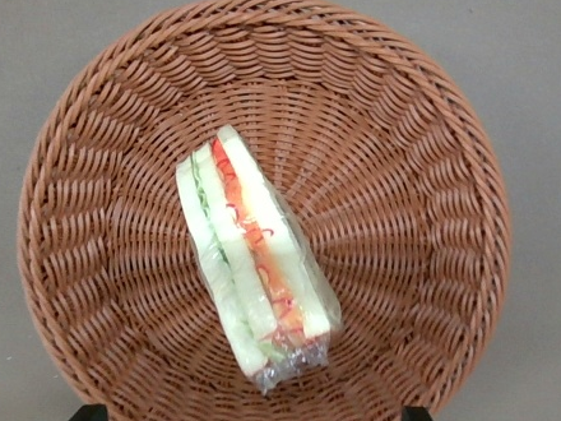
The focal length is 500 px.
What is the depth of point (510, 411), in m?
0.366
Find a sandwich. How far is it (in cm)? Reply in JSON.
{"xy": [255, 268], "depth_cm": 24.3}
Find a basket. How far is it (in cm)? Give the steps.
Position in the image: (418, 134)
Edge pixels: (70, 384), (457, 88)
Apparent size = sqrt((457 - 70)^2 + (384 - 88)^2) = 487 px
Physical size: about 29.1 cm
Distance from the camera = focal length * physical size / apparent size = 500 * 29.1 / 487 = 29.9 cm
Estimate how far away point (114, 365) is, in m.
0.326
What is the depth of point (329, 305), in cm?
25.0
